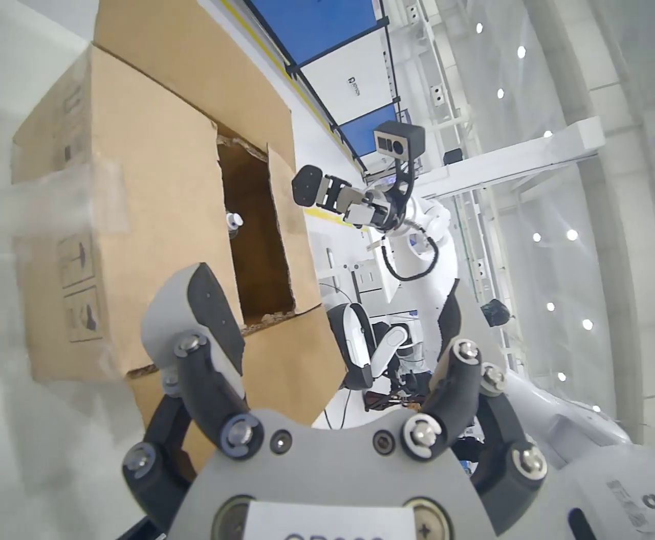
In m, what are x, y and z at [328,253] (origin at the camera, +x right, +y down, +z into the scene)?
(-0.045, -0.185, 2.695)

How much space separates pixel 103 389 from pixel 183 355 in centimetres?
28.3

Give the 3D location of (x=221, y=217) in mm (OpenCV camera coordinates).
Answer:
(-117, -56, 255)

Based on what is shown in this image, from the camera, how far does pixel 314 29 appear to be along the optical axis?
2208 millimetres

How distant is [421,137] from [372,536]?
0.350 meters

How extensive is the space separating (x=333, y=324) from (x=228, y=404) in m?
2.017

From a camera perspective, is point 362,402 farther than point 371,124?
No

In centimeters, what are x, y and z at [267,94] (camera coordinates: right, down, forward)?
(-10.2, -27.1, 36.6)

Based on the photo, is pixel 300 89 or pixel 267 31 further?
pixel 300 89

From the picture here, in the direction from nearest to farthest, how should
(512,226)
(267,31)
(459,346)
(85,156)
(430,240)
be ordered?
1. (459,346)
2. (85,156)
3. (430,240)
4. (267,31)
5. (512,226)

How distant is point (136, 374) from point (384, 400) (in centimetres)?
293.5

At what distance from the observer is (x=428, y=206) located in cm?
42.0

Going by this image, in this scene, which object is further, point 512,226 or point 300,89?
point 512,226

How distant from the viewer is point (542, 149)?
421.7 centimetres

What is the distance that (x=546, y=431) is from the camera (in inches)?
16.57

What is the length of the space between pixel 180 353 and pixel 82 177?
15.7 centimetres

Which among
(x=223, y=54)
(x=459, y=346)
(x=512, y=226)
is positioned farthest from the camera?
(x=512, y=226)

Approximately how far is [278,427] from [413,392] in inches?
120.43

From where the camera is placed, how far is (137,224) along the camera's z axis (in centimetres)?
16.9

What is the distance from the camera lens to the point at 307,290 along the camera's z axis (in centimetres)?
37.8

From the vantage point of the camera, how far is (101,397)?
0.245 meters

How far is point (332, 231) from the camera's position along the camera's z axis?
296.5 centimetres

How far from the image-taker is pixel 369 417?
273.9cm
